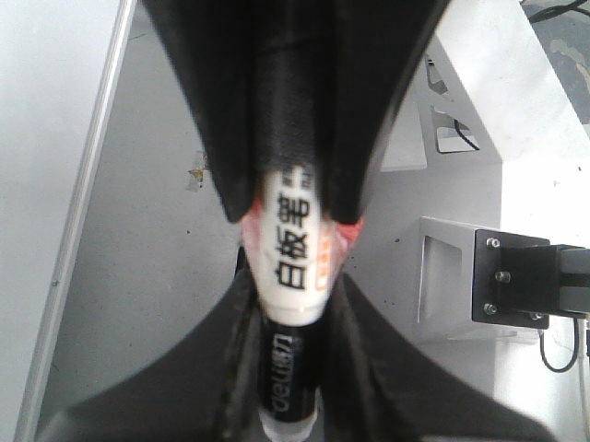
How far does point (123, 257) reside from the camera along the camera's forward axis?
1041 millimetres

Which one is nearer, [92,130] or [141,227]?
[92,130]

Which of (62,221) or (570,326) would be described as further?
(570,326)

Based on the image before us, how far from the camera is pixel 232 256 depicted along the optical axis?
3.588 feet

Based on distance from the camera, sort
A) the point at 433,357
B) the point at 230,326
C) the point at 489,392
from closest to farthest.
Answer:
the point at 230,326, the point at 489,392, the point at 433,357

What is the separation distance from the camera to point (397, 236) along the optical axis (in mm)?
632

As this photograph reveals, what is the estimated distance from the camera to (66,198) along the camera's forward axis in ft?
1.213

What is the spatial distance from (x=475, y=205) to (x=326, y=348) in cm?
46.1

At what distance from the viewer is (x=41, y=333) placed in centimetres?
35.8

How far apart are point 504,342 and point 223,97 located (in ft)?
1.546

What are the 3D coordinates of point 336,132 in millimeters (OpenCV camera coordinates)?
(7, -11, 75)

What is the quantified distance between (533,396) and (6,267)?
0.488 metres

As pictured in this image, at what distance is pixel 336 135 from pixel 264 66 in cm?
1.6

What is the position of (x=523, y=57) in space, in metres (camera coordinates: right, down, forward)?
(0.223, -0.141, 0.448)

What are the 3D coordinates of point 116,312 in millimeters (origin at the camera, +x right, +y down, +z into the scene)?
(-401, 251, 1020)

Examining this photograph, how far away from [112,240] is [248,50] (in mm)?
1060

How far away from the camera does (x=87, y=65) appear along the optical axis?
37.9 cm

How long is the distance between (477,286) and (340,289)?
0.288 metres

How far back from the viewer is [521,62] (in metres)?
0.449

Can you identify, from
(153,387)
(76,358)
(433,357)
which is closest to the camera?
(153,387)

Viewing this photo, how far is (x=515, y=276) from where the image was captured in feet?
1.132

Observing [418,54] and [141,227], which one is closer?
[418,54]

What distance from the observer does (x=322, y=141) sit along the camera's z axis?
0.081 metres
